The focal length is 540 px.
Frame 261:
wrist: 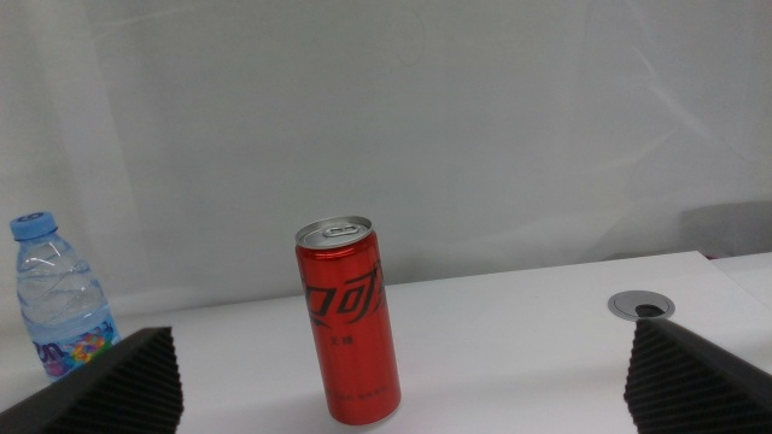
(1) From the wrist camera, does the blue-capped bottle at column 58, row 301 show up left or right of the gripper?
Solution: left
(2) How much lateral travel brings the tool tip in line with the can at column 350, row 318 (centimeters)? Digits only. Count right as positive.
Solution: -3
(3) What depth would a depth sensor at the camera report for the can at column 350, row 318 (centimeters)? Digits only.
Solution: 36
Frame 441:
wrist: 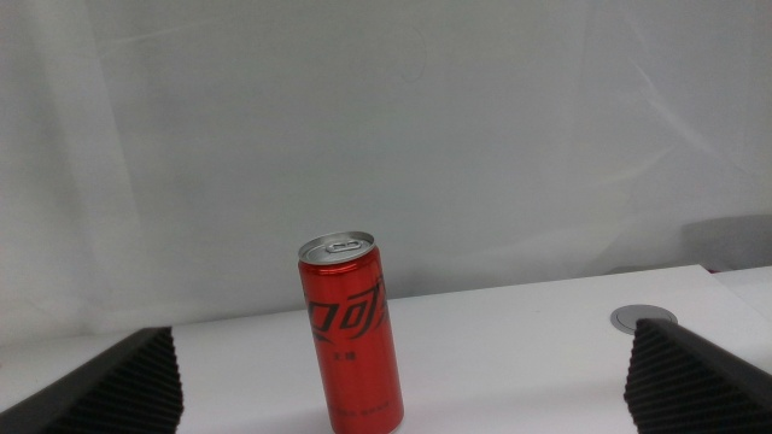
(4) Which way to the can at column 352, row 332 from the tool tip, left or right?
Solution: left
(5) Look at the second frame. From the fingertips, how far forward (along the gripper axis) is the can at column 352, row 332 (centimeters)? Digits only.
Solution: 21
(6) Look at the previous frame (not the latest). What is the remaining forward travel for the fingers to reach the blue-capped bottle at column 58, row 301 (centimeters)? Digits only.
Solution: 30
